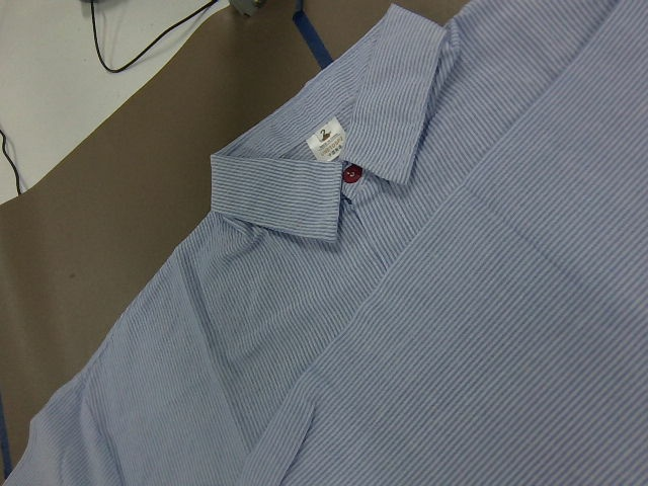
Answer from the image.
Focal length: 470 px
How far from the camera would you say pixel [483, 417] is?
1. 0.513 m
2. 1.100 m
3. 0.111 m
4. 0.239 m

4

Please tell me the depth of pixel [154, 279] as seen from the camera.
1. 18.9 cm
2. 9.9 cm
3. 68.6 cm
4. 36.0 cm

4

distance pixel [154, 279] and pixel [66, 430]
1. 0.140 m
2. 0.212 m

1

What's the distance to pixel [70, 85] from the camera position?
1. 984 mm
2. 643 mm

2

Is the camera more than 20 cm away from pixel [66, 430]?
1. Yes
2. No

1

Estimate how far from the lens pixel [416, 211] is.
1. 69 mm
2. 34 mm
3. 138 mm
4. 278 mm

4

